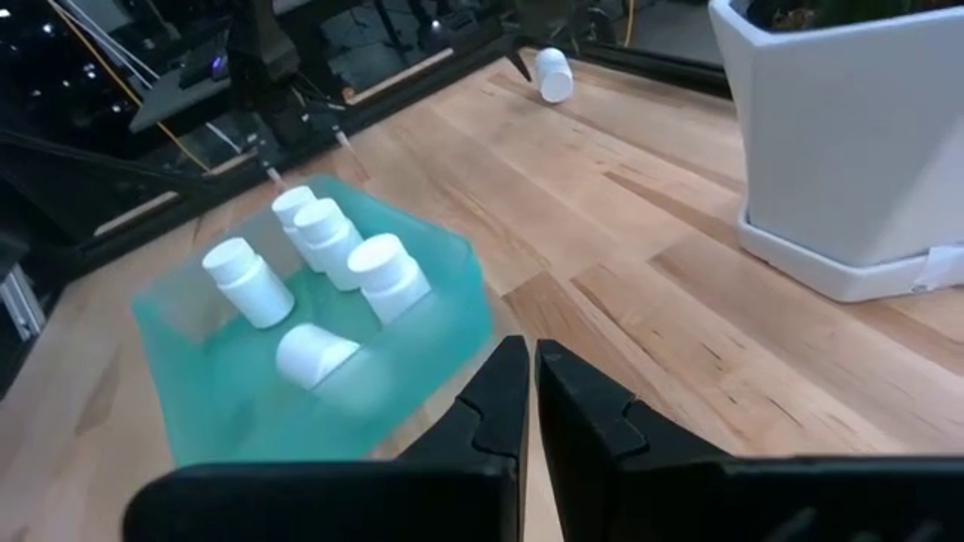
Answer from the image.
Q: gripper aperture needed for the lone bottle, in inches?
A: 1.6 in
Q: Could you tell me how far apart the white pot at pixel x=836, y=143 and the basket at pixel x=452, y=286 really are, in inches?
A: 7.4 in
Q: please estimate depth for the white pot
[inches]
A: 7.9 in
